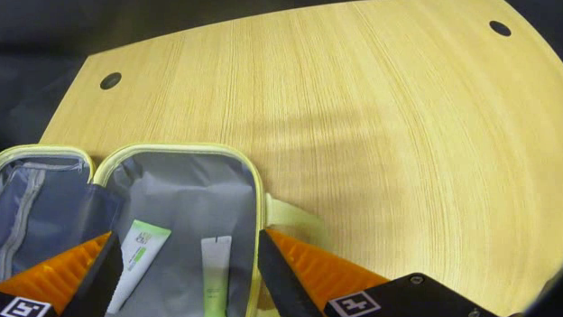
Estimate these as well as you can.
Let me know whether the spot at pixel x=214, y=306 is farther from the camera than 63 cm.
No.
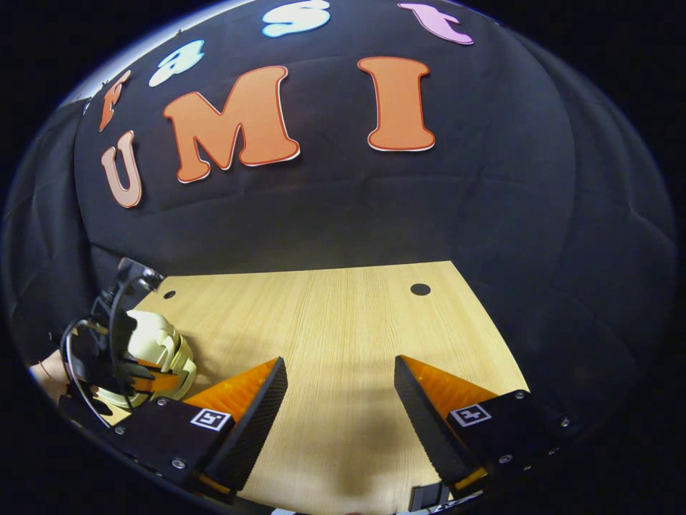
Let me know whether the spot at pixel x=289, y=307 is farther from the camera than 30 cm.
Yes.
